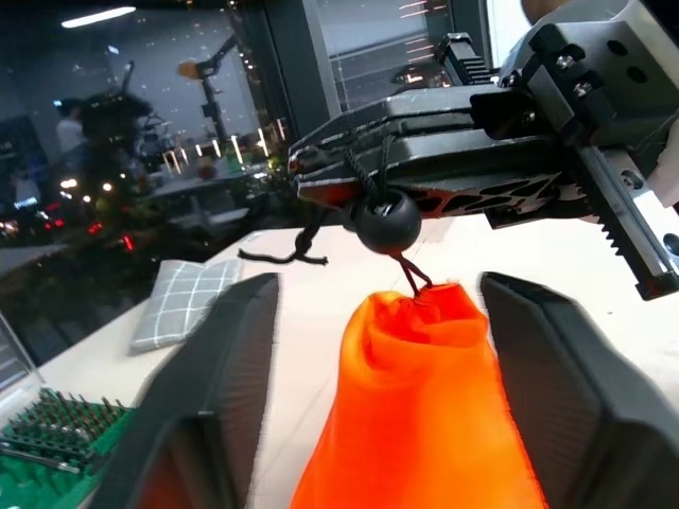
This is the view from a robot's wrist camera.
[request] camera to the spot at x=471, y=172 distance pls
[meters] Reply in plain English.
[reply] Measured from the camera, the spot at x=471, y=172 is 0.109 m away.
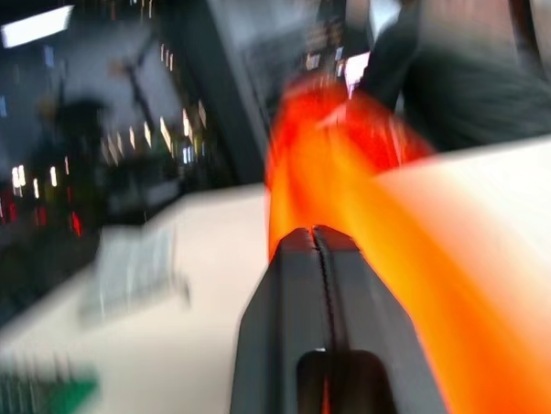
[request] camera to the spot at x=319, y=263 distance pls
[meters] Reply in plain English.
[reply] Measured from the camera, the spot at x=319, y=263 is 0.072 m away.
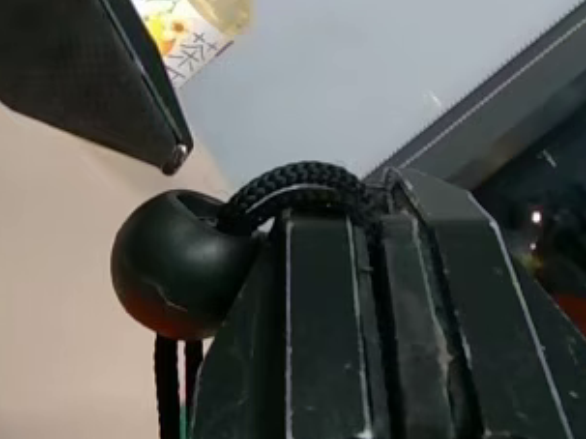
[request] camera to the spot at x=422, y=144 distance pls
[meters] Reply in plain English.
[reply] Measured from the camera, the spot at x=422, y=144 is 0.768 m away.
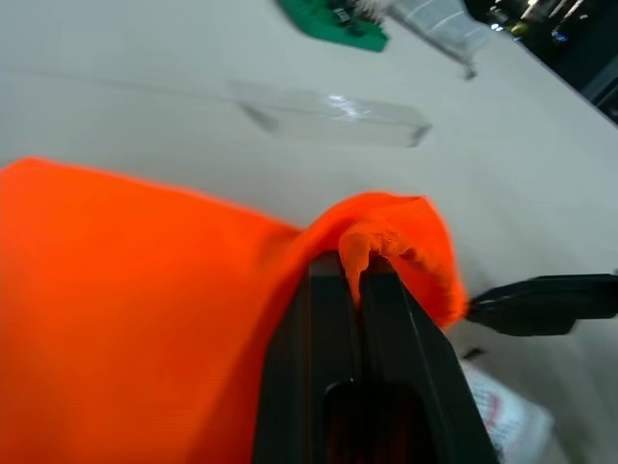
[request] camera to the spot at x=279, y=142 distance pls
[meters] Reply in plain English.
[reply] Measured from the camera, the spot at x=279, y=142 is 0.221 m away.
